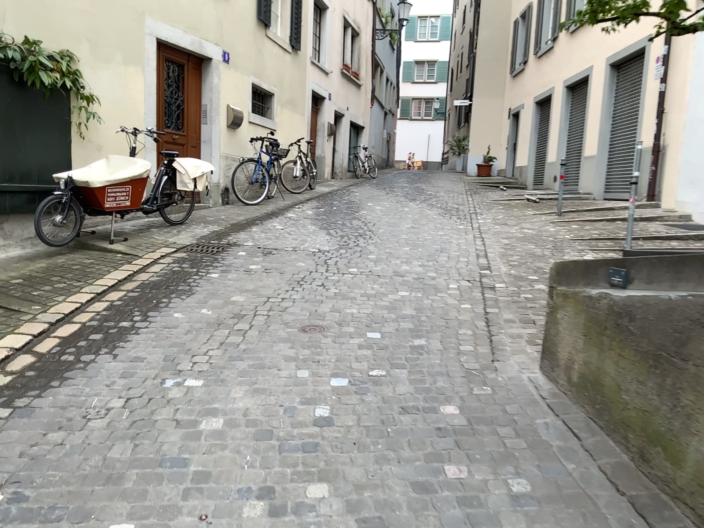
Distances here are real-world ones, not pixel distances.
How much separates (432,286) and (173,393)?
256 cm

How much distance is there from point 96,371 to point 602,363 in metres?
2.59

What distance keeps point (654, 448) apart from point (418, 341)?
1.59 meters

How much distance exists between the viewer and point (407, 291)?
4734mm

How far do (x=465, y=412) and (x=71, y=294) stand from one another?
10.2ft

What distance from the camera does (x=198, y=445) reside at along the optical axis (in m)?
2.51

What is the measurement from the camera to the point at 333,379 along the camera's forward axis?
10.3 feet

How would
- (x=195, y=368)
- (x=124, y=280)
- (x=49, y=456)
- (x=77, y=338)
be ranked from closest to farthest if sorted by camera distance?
(x=49, y=456) < (x=195, y=368) < (x=77, y=338) < (x=124, y=280)

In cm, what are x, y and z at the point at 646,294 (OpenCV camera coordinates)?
(122, 12, 238)

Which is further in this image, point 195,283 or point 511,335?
point 195,283

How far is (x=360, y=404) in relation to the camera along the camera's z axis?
2.87 metres

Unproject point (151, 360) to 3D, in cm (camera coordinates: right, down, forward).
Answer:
(-112, 55, 336)

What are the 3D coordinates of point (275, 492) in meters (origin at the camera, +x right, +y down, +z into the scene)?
(-0.27, 0.86, 2.22)

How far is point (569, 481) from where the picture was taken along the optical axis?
229cm

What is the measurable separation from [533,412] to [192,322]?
2284mm

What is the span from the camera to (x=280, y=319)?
4.04m

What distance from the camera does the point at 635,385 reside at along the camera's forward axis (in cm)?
242

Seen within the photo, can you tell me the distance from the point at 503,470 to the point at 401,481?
0.42 meters

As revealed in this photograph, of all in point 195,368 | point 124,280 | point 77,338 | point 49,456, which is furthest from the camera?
point 124,280

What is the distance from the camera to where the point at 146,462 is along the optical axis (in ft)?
7.83

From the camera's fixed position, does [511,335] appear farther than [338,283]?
No

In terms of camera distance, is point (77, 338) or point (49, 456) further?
point (77, 338)

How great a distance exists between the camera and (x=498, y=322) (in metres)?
4.05
